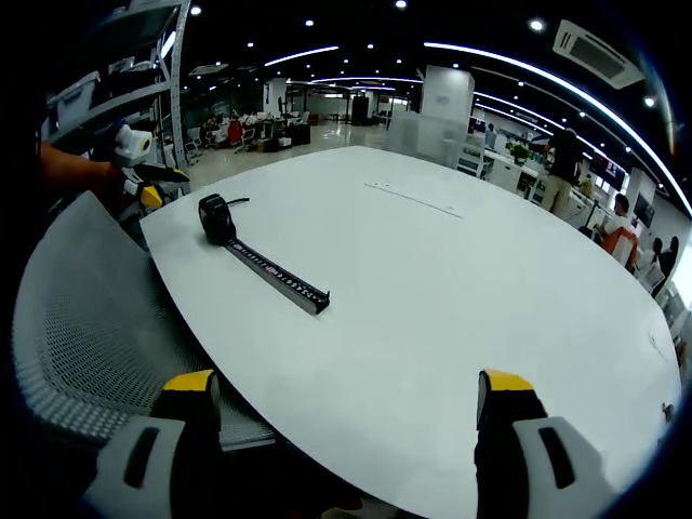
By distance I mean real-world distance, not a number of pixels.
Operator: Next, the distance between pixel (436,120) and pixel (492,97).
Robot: 592.2 cm
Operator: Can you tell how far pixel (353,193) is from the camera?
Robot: 60.1 cm
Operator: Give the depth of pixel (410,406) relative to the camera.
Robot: 19.6 cm
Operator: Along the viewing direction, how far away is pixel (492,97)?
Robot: 405.1 cm
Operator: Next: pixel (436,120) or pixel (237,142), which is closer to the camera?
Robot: Pixel (436,120)
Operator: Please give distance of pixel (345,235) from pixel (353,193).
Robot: 22.3 cm
